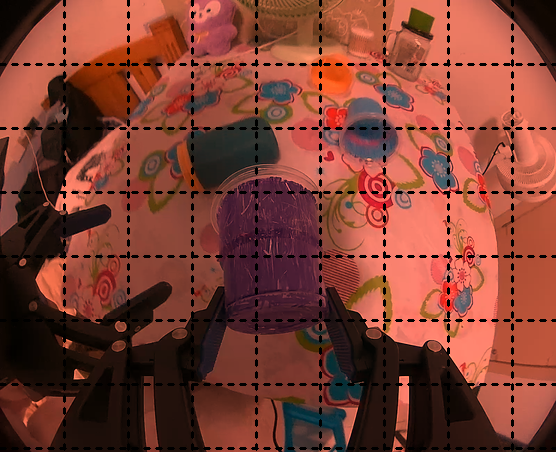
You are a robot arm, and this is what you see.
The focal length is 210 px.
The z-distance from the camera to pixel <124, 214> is 258mm.
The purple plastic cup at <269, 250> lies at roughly 97mm from the camera.
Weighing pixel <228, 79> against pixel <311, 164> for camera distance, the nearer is pixel <311, 164>.
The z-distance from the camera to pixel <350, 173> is 249mm.
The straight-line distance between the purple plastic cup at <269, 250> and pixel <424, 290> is 212mm.
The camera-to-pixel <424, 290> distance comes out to 201mm.
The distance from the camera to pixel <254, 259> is 97mm.
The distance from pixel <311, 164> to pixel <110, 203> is 313mm.
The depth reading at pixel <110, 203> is 267mm.
